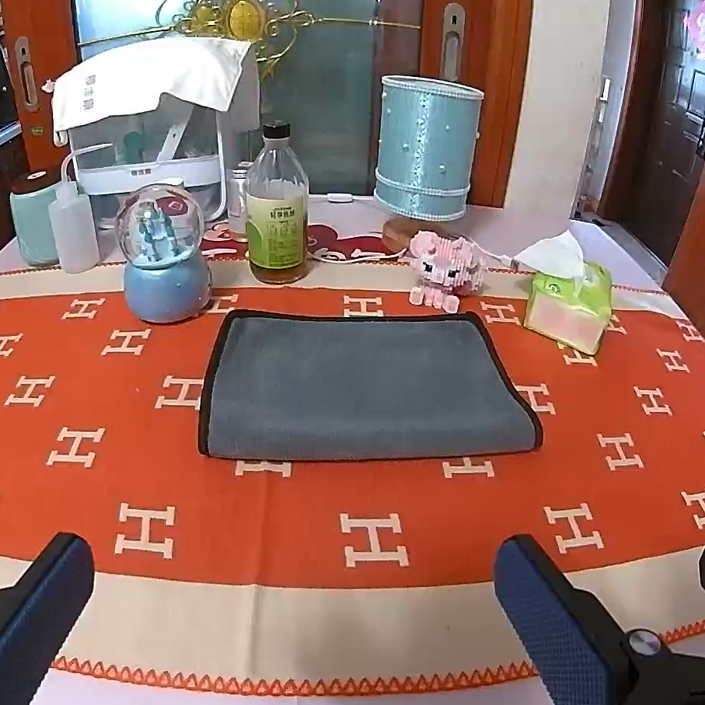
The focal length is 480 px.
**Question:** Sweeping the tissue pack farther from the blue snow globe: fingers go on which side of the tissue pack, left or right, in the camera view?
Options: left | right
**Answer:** left

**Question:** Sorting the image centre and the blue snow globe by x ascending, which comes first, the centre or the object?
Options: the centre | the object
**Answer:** the object

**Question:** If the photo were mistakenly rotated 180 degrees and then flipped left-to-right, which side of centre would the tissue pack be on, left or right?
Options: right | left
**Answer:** right

